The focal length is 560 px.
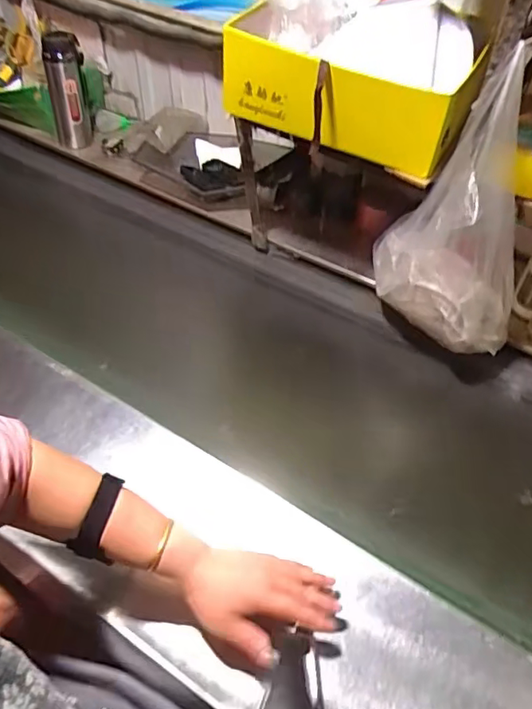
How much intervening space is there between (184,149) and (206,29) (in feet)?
0.781

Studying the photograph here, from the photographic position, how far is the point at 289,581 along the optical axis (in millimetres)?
574

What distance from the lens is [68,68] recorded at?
1.201m

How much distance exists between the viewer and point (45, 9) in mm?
1301

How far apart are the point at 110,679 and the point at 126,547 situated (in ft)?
0.537

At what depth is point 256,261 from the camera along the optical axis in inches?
42.96

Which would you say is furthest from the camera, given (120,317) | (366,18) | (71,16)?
(71,16)

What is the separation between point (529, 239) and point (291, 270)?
1.464ft

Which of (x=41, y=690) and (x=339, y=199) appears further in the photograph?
(x=339, y=199)

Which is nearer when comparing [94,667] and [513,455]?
[94,667]

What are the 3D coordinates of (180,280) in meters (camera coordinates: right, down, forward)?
(-0.166, -0.142, 1.086)

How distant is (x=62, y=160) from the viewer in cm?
128.8

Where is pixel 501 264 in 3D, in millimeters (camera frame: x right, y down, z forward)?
(340, -130, 810)

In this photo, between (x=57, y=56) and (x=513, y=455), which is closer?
(x=513, y=455)

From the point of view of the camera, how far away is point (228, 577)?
0.546 meters

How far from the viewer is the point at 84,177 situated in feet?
4.078

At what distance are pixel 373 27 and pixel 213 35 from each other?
1.434 ft

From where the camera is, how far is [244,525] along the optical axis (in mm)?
678

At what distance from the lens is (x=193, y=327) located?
0.999 m

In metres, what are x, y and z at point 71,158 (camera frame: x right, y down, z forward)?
(-0.449, -0.452, 1.295)

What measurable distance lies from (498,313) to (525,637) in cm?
44.1

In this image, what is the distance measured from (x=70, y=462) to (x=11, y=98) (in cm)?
107.8

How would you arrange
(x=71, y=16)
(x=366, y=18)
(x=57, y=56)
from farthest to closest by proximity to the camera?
(x=71, y=16) > (x=57, y=56) > (x=366, y=18)
